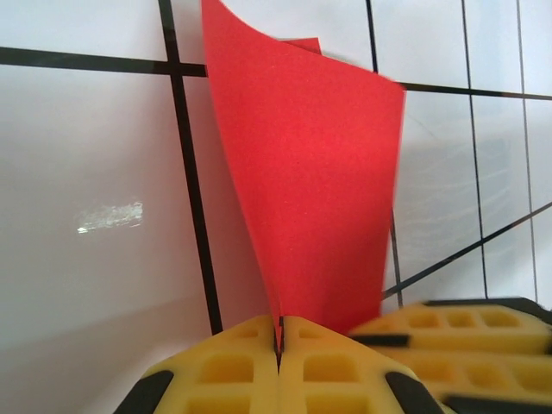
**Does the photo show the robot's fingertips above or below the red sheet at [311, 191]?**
In the photo, the robot's fingertips are below the red sheet at [311, 191].

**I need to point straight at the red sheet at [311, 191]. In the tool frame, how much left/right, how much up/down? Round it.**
It's 1 centimetre to the right and 2 centimetres up in the gripper's frame.

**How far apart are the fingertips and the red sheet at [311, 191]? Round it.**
The gap is 6 centimetres.

